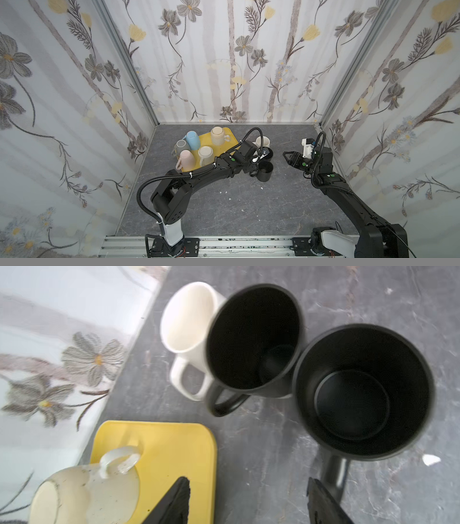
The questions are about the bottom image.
Seen from the wrist camera, the black mug at pixel (x=361, y=390) is offset from the fingertips by 118 mm right.
The forward distance from the fingertips along the gripper's pointing direction to the black mug at pixel (x=361, y=390) is 109 mm.
